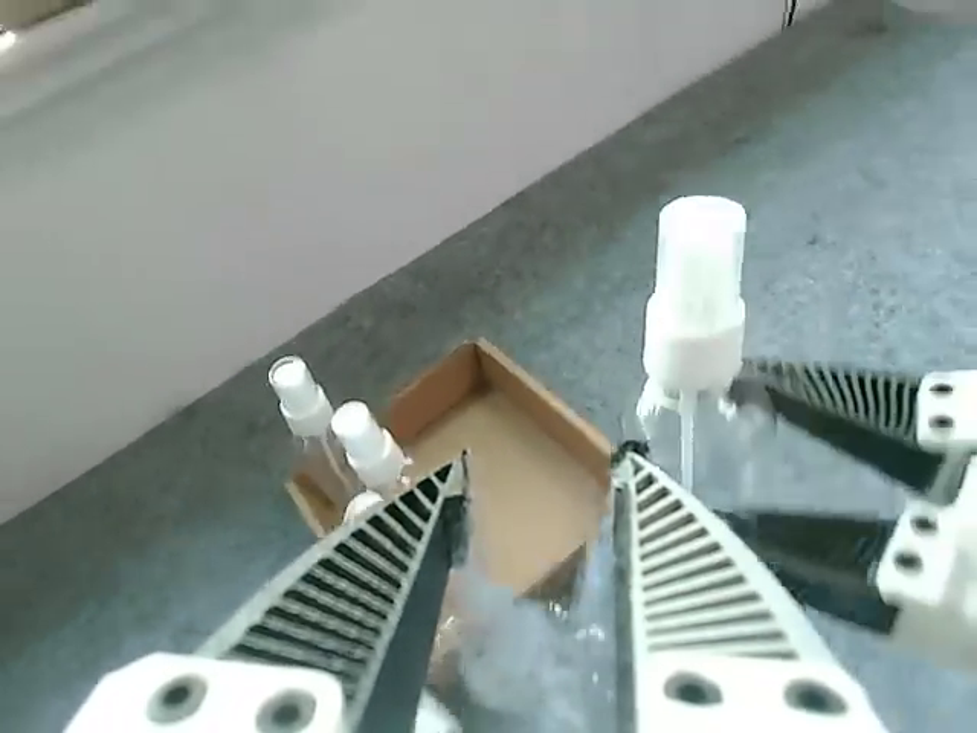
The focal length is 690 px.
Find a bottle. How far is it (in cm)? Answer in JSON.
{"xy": [377, 461], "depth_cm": 31.2}
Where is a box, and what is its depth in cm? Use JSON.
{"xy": [541, 458], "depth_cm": 42.9}
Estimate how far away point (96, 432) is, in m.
0.51
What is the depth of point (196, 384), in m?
0.54
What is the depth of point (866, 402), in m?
0.18
